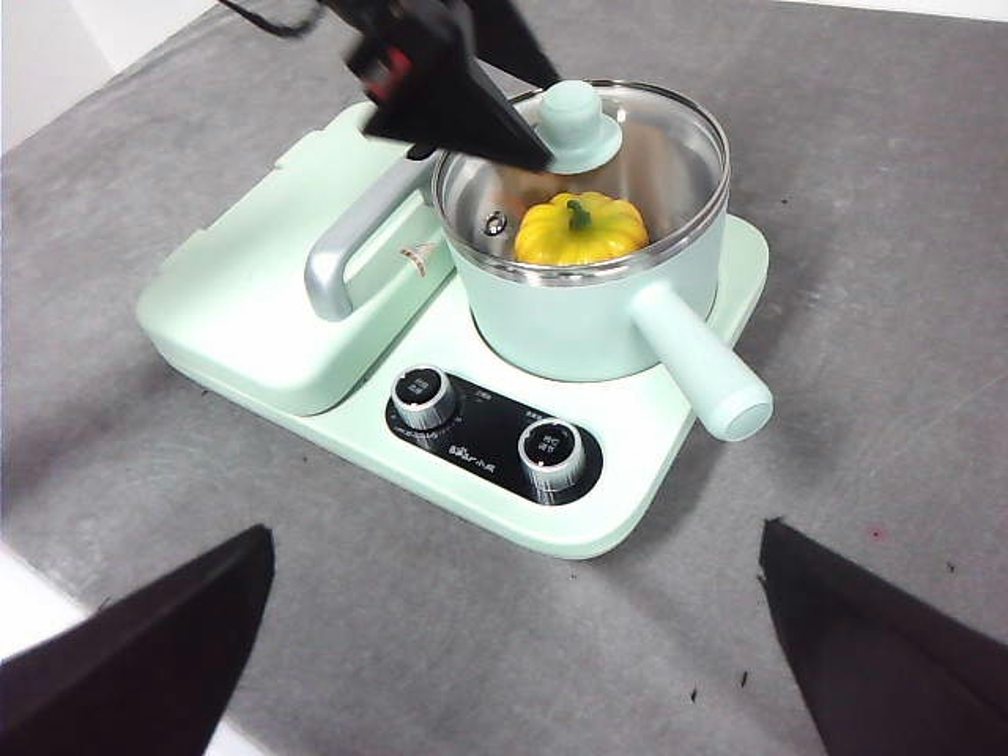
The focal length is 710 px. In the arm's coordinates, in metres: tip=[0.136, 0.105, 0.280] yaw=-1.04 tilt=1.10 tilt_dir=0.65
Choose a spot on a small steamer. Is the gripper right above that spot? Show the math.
Small steamer: pixel (591, 307)
Going straight down, the gripper lands: below the picture
Gap right in the picture ≈ 0.006 m
Gap up in the picture ≈ 0.197 m
Picture right, in the arm's axes = (cos(yaw), sin(yaw)) = (cos(-1.04), sin(-1.04)) = (0.506, -0.862)
Picture up, in the arm's axes = (-sin(yaw), cos(yaw)) = (0.862, 0.506)
Move = gap right × picture right + gap up × picture up = 0.006 × (0.506, -0.862) + 0.197 × (0.862, 0.506) = (0.173, 0.095) m
Goal = tip + move = (0.136, 0.105) + (0.173, 0.095) = (0.309, 0.200) m
Length of the move = √(0.173² + 0.095²) = 0.197 m
Lined up (within 0.02 m)? 0.197 ≥ 0.02, so no
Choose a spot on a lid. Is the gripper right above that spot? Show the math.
Lid: pixel (630, 166)
Going straight down, the gripper lands: below the picture
Gap right in the picture ≈ 0.035 m
Gap up in the picture ≈ 0.299 m
Picture right, in the arm's axes = (cos(yaw), sin(yaw)) = (cos(-1.04), sin(-1.04)) = (0.506, -0.862)
Picture up, in the arm's axes = (-sin(yaw), cos(yaw)) = (0.862, 0.506)
Move = gap right × picture right + gap up × picture up = 0.035 × (0.506, -0.862) + 0.299 × (0.862, 0.506) = (0.275, 0.121) m
Goal = tip + move = (0.136, 0.105) + (0.275, 0.121) = (0.411, 0.226) m
Length of the move = √(0.275² + 0.121²) = 0.300 m
Lined up (within 0.02 m)? 0.300 ≥ 0.02, so no
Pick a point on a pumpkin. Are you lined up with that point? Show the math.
Pumpkin: pixel (581, 232)
Going straight down, the gripper lands: below the picture
Gap right in the picture ≈ 0.004 m
Gap up in the picture ≈ 0.267 m
Picture right, in the arm's axes = (cos(yaw), sin(yaw)) = (cos(-1.04), sin(-1.04)) = (0.506, -0.862)
Picture up, in the arm's axes = (-sin(yaw), cos(yaw)) = (0.862, 0.506)
Move = gap right × picture right + gap up × picture up = 0.004 × (0.506, -0.862) + 0.267 × (0.862, 0.506) = (0.232, 0.132) m
Goal = tip + move = (0.136, 0.105) + (0.232, 0.132) = (0.368, 0.237) m
Length of the move = √(0.232² + 0.132²) = 0.267 m
Lined up (within 0.02 m)? 0.267 ≥ 0.02, so no
